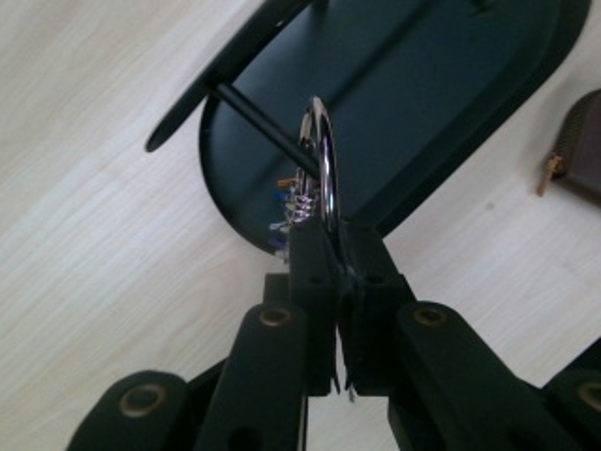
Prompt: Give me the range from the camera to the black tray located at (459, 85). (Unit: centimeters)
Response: 29.2 centimeters or so.

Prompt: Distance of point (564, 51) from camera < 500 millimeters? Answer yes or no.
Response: Yes

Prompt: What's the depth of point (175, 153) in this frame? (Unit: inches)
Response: The depth is 11.0 inches.

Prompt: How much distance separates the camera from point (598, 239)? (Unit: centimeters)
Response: Approximately 32.5 centimeters.

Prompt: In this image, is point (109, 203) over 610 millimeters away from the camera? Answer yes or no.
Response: No

